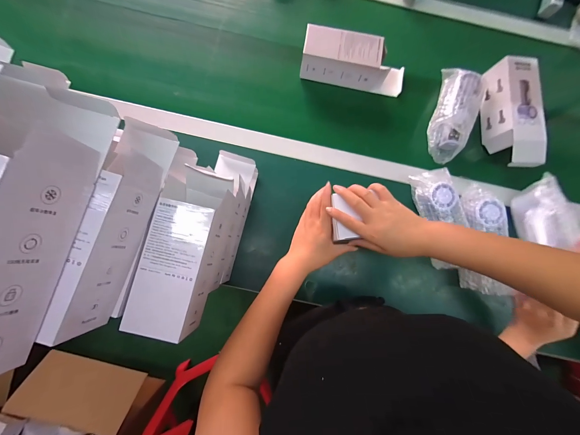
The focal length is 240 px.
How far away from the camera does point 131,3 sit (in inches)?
24.50

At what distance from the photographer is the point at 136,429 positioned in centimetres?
87.5

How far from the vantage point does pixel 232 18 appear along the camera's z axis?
0.590 metres

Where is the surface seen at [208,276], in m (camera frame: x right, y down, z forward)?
(-0.114, 0.083, 0.343)

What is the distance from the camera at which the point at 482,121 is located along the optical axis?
57.3 centimetres

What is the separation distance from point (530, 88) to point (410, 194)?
0.332 metres

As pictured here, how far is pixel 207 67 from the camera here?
56.0cm

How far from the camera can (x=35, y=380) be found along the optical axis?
2.829 feet

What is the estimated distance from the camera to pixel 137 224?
0.280 metres

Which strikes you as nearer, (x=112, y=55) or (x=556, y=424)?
(x=556, y=424)

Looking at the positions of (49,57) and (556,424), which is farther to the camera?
(49,57)

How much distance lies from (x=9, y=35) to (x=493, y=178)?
1156mm

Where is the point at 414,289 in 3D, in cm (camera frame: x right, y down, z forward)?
(26.9, 15.6, 52.8)

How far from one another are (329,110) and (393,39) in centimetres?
31.4

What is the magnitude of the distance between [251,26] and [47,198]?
0.588 m

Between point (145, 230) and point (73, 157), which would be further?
point (145, 230)

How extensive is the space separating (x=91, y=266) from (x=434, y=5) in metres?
0.885

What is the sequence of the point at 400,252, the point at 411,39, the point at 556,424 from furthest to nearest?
the point at 411,39
the point at 400,252
the point at 556,424

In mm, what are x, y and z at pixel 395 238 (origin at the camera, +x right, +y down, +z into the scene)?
(144, 29, 334)

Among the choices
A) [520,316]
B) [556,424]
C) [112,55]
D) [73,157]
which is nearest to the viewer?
[556,424]

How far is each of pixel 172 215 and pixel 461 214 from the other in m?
0.499

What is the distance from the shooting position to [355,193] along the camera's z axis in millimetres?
356

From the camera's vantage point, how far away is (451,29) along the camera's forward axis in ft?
2.134
